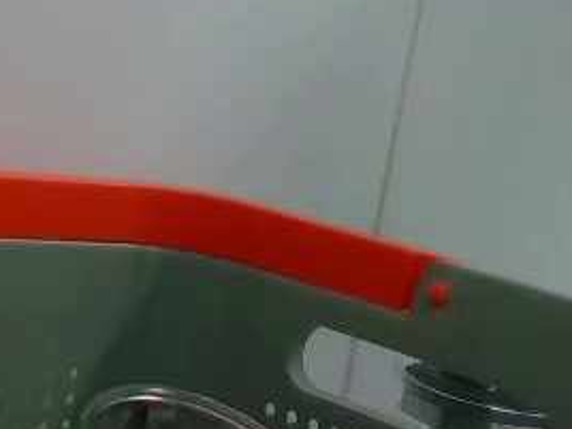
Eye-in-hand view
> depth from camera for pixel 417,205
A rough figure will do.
70 centimetres or so.
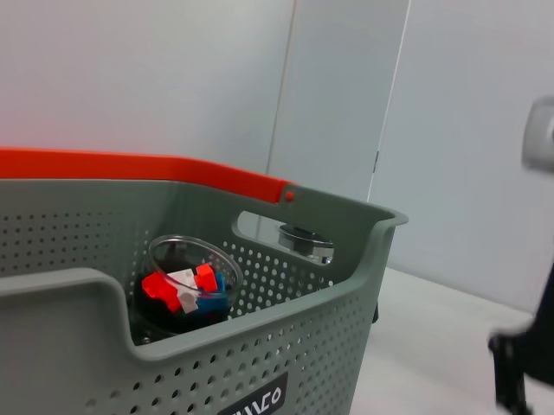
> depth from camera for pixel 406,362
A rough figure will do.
60 centimetres or so.
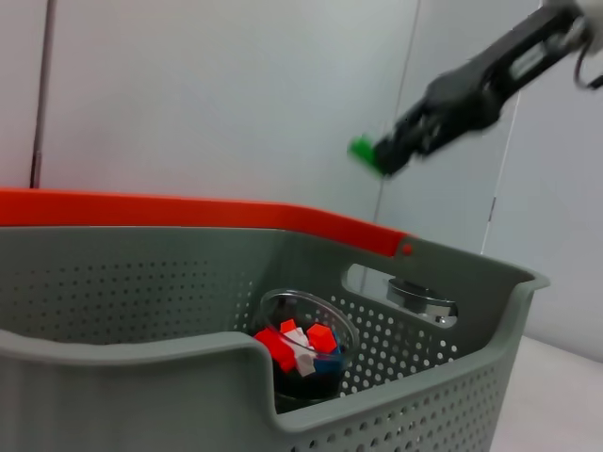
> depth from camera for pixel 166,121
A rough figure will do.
45 centimetres or so.
